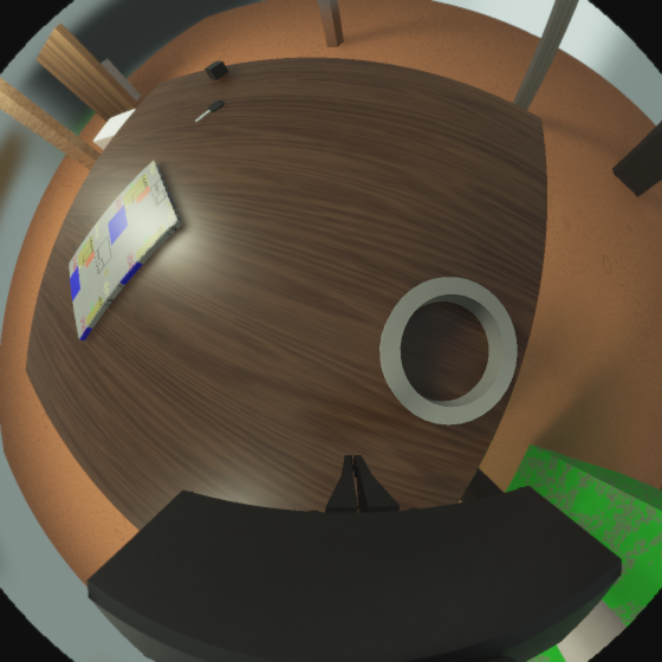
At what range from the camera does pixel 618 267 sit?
2.377ft

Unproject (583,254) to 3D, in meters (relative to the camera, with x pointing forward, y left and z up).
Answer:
(0.772, -1.183, 0.357)

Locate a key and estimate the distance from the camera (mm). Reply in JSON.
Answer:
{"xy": [212, 109], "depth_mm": 248}

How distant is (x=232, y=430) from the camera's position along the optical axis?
0.199 metres

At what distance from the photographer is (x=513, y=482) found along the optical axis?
2.347 feet

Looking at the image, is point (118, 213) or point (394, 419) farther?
point (118, 213)

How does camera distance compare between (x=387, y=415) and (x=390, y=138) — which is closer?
(x=387, y=415)

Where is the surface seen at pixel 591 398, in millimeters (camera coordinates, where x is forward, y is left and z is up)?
(709, -1153, -301)

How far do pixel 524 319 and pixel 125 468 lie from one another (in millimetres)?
444

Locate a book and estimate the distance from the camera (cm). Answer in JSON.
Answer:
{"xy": [121, 245], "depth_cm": 23.1}

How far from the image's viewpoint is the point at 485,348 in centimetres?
17.8

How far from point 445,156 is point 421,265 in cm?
12.6

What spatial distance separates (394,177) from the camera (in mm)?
202

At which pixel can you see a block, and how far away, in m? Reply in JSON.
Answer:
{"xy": [216, 70], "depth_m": 0.249}

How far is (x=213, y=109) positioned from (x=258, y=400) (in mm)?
388

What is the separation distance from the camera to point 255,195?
21.9cm

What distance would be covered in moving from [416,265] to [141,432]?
1.033 feet

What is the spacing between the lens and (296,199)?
0.696 ft

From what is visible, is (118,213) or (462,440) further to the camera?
(118,213)

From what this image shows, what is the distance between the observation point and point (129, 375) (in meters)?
0.221
